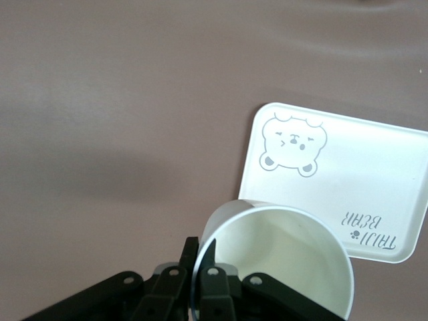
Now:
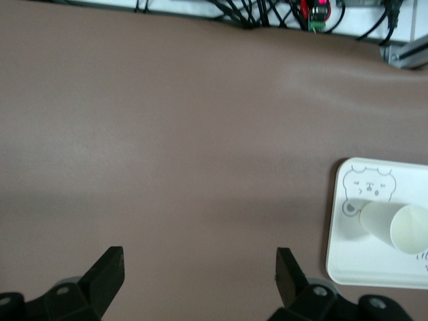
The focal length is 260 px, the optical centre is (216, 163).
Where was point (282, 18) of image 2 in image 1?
out of view
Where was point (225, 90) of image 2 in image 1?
[127, 13]
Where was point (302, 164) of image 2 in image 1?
[215, 106]
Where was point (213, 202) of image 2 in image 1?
[111, 142]
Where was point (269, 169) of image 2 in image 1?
[176, 110]
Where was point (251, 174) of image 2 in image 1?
[155, 114]
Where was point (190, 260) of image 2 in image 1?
[85, 202]
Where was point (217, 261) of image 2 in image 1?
[115, 206]
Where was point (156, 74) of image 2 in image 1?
out of view
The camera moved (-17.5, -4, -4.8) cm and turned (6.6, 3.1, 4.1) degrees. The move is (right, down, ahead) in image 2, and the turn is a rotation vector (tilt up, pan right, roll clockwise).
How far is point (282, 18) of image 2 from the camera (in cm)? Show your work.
Same point in image 1: out of view, so can't triangulate
Estimated depth ≈ 44.4 cm
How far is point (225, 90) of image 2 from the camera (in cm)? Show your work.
Same point in image 1: (127, 13)
Lens distortion: small
Corrected for the turn = (127, 13) rotated by (-6.6, -3.1, -4.1) degrees = (107, 55)
Parallax in x = 107 - 225 = -118 px
Pixels from centre = 107 - 216 = -109 px
Depth = (focal length × move right - pixels from centre × move ahead) / parallax = (260 × (-17.5) - (-109) × (-4.8)) / (-118) = (-4550 - 523.2) / (-118) = -5073.2 / (-118) = 43.0 cm
